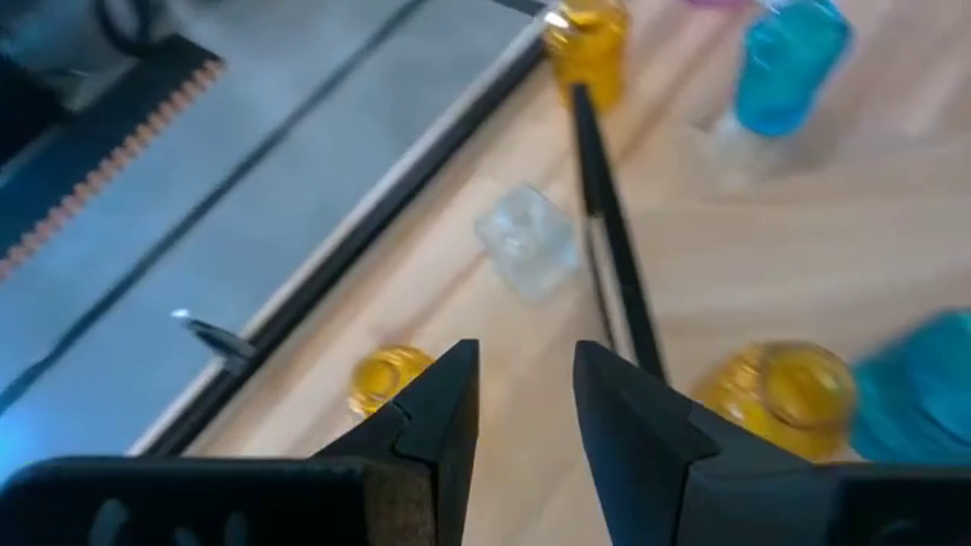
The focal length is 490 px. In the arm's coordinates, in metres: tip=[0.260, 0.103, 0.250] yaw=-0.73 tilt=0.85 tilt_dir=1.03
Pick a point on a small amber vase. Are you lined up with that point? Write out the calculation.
Small amber vase: at (383, 376)
Spot straight below the gripper: (586, 478)
Error right in the image ≈ -0.114 m
Error up in the image ≈ 0.052 m
Image right, in the arm's axes = (cos(yaw), sin(yaw)) = (cos(-0.73), sin(-0.73)) = (0.745, -0.667)
Image up, in the arm's axes = (-sin(yaw), cos(yaw)) = (0.667, 0.745)
Move = error right * image right + error up * image up = -0.114 * (0.745, -0.667) + 0.052 * (0.667, 0.745) = (-0.050, 0.115) m
New position = tip + move = (0.260, 0.103) + (-0.050, 0.115) = (0.210, 0.218) m
Length of the move = sqrt((-0.050)^2 + 0.115^2) = 0.125 m
Lined up (within 0.02 m)? 0.125 >= 0.02, so no
